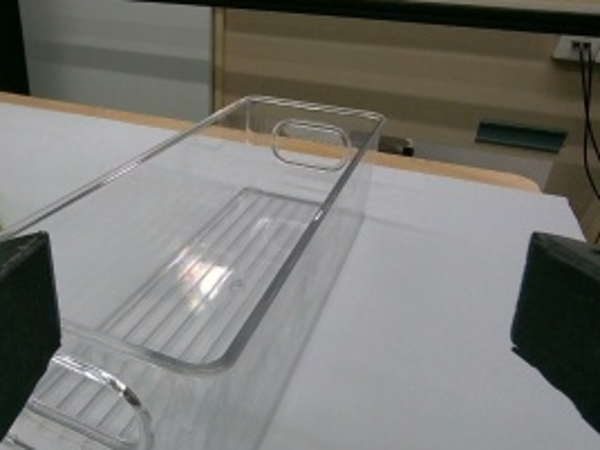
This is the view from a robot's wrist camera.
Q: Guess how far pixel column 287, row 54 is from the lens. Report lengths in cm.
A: 147.3 centimetres
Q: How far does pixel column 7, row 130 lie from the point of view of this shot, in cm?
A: 45.1 centimetres
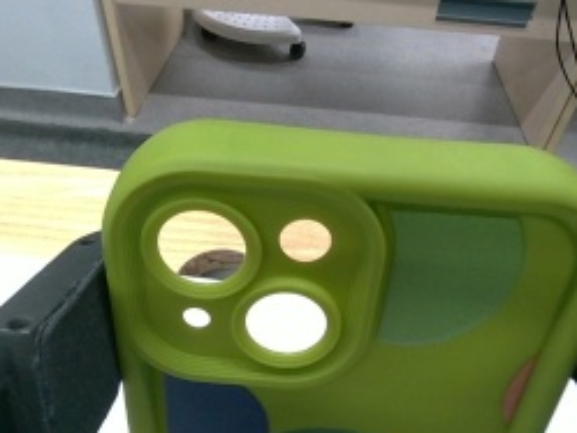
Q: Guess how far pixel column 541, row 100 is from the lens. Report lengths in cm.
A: 140.3 centimetres
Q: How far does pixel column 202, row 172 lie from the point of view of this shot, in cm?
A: 6.7 centimetres
